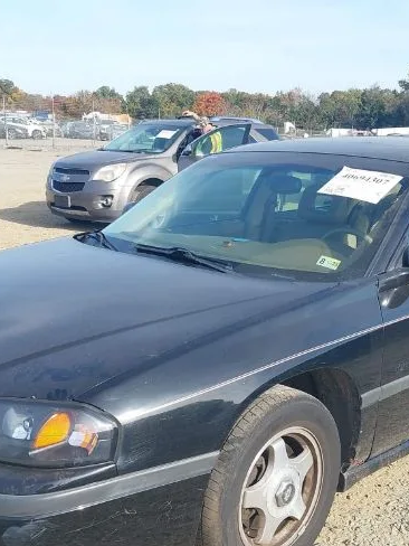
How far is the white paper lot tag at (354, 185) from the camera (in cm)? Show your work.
Opposite edges: (317, 192), (403, 178)
Physical span ~ 39.6 cm
Span in the image = sqrt((403 - 317)**2 + (192 - 178)**2) = 87 px
Focal length ~ 760 px
Distance from the camera = focal length * physical span / span in the image = 760 * 39.6 / 87 = 345.9 cm
